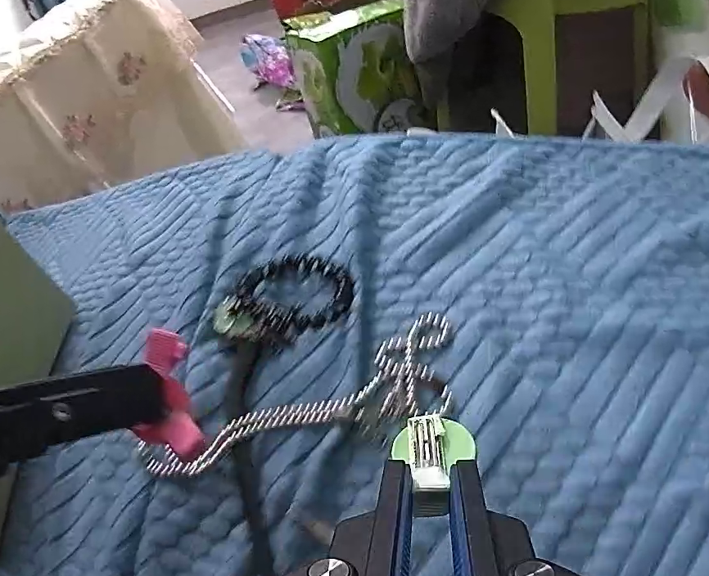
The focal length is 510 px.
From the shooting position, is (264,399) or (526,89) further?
(526,89)

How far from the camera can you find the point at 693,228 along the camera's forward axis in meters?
0.218

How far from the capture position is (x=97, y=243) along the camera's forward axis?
1.141ft

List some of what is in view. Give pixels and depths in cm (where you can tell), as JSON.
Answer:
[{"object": "green printed cardboard box", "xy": [361, 70], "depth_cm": 71.7}, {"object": "cream floral lace cloth", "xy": [84, 102]}, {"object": "lime-green plastic stool", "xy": [539, 45], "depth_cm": 50.7}, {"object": "textured blue quilted cover", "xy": [673, 332], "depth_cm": 18.6}]

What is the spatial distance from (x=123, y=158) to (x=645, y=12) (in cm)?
76.1

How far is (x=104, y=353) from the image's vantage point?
0.264 metres

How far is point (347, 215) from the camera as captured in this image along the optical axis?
0.871ft

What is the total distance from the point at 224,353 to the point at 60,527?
126 millimetres

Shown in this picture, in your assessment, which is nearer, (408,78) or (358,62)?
(358,62)

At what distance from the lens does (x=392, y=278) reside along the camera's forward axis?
0.241m

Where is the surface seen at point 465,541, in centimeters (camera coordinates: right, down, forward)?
(2.0, 4.7, 8.3)

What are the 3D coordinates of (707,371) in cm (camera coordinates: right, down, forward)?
(14.8, 3.2, 17.2)

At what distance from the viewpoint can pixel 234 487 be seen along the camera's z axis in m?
0.189

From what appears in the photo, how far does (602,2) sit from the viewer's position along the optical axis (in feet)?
1.561

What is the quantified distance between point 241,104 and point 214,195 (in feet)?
3.904

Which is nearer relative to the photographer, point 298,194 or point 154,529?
point 154,529

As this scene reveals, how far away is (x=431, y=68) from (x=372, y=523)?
0.660m

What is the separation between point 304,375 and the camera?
21.6 cm
